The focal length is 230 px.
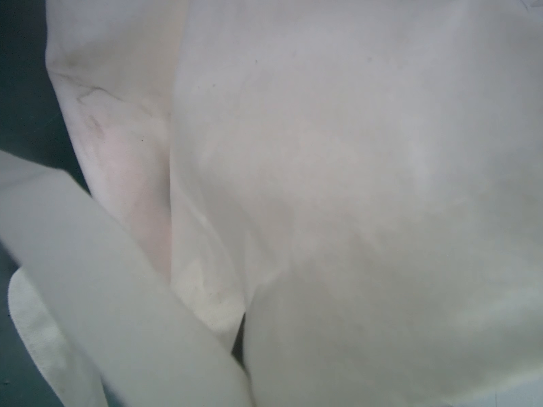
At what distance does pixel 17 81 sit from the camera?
0.133m

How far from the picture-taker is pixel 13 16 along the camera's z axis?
4.99 inches

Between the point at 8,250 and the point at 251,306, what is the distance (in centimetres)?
17.7

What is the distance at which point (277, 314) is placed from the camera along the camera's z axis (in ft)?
0.598

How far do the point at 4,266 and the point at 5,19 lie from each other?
5.85 inches

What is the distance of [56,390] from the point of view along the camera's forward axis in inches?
7.20

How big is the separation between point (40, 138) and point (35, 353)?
0.514 feet

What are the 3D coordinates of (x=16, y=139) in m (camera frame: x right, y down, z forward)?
(-0.168, -0.039, 0.139)

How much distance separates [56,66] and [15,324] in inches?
6.92

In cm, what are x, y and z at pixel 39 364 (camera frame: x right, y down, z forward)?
(-18.4, 12.0, 17.3)

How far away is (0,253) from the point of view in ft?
0.479

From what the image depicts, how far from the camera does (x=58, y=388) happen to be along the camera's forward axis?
18.3 cm

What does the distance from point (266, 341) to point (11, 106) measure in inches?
8.95

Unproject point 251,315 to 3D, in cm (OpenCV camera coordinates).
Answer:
(-1.7, 8.7, 19.0)

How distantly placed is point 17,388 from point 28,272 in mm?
109

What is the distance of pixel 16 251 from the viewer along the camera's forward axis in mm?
135

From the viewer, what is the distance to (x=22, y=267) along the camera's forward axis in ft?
0.442

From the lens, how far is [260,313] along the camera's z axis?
0.615 ft
